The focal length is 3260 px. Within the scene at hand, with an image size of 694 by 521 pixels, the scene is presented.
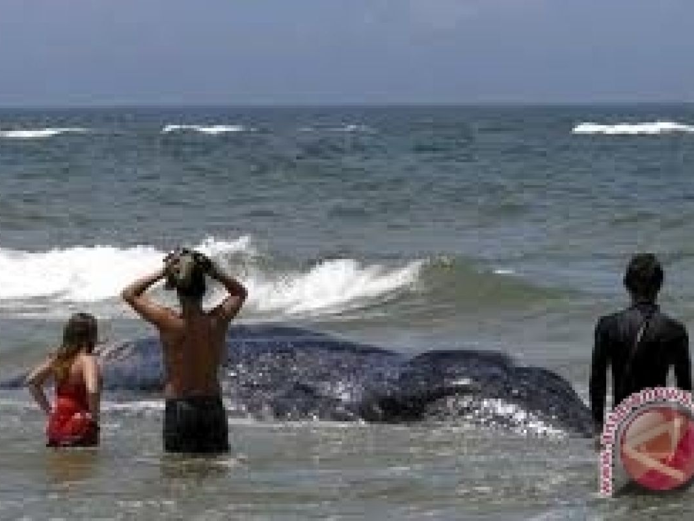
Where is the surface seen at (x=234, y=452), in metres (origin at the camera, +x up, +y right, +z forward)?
(-1.08, -0.64, 18.39)

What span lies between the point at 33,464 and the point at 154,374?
5519mm

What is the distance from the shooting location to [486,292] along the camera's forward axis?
37.3 m

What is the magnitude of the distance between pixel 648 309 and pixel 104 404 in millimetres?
8538

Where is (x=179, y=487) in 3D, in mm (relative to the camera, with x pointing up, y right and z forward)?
(-1138, -842, 16353)

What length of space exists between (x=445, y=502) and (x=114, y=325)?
59.3ft

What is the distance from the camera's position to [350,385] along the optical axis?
2191cm

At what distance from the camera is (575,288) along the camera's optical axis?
37515 mm

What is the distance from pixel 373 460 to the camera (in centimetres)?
1812

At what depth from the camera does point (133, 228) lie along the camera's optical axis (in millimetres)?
55386

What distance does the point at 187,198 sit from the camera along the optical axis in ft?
225

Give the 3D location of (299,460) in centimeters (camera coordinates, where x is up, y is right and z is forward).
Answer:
(-111, -26, 1817)

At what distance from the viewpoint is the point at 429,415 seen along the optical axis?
68.9 ft

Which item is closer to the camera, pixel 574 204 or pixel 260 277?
pixel 260 277

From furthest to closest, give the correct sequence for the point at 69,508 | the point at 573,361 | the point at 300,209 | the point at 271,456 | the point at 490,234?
1. the point at 300,209
2. the point at 490,234
3. the point at 573,361
4. the point at 271,456
5. the point at 69,508

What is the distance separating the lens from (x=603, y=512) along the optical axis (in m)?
14.9

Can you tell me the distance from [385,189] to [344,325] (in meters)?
37.2

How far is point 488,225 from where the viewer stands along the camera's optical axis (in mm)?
55594

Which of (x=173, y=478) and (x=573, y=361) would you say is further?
(x=573, y=361)

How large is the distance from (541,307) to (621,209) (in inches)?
891

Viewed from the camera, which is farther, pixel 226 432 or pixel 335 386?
pixel 335 386

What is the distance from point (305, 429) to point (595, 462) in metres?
3.32

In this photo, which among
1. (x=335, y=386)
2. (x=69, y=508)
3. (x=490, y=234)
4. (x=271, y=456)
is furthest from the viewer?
(x=490, y=234)
